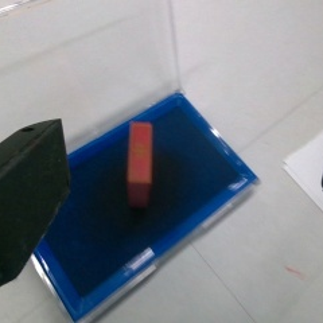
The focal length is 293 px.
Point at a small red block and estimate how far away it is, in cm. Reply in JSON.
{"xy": [140, 163], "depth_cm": 14.5}
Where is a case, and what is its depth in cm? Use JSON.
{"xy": [93, 248], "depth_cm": 15.9}
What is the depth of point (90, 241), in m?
0.160
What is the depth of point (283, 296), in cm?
17.4
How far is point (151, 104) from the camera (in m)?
0.199
